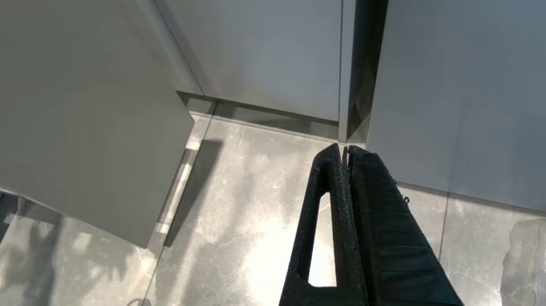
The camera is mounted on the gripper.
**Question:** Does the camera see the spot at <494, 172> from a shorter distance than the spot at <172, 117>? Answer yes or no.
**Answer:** Yes.

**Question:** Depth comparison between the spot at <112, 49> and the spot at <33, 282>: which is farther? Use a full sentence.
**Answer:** In terms of distance to the camera, between the spot at <112, 49> and the spot at <33, 282> the larger belongs to the spot at <33, 282>.

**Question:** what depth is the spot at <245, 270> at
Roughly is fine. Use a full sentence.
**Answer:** Measured from the camera, the spot at <245, 270> is 0.84 metres away.

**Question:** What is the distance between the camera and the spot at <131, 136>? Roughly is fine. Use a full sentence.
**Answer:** Seen from the camera, the spot at <131, 136> lies at a depth of 0.73 metres.

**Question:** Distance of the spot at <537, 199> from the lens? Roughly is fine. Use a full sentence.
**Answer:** As far as I can tell, the spot at <537, 199> is 0.72 metres from the camera.

